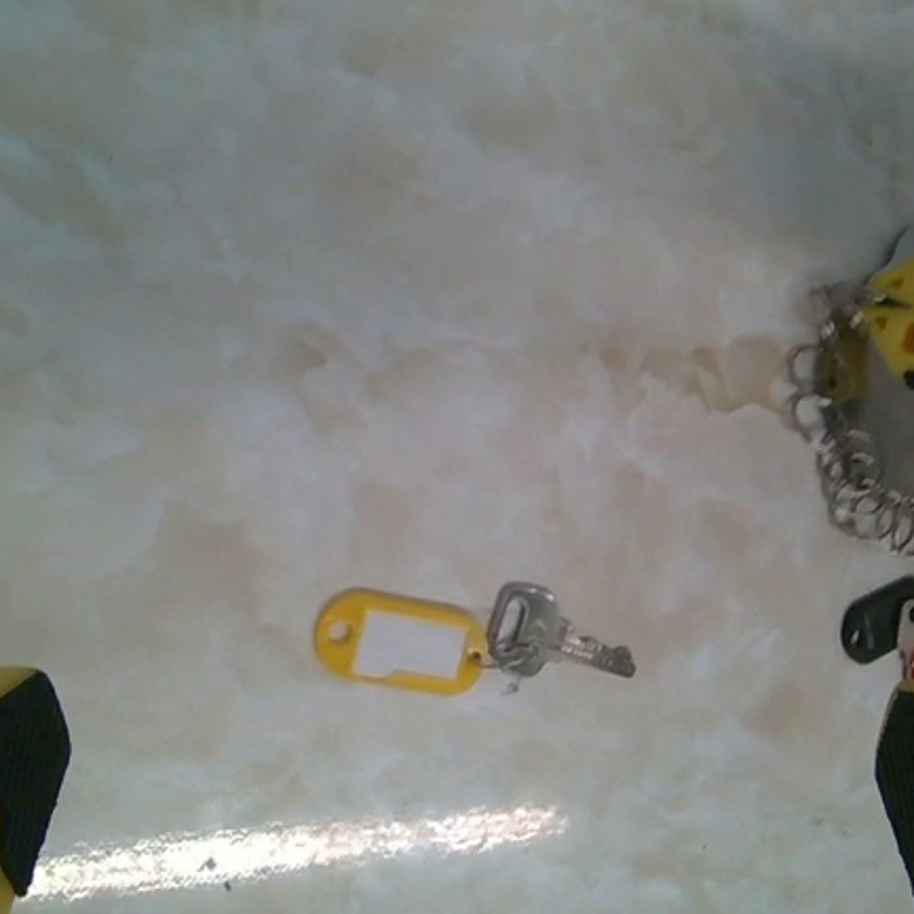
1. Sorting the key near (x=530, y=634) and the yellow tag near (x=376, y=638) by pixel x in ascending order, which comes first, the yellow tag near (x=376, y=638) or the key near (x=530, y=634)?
the yellow tag
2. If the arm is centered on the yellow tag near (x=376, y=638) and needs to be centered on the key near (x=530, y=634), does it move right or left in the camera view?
right
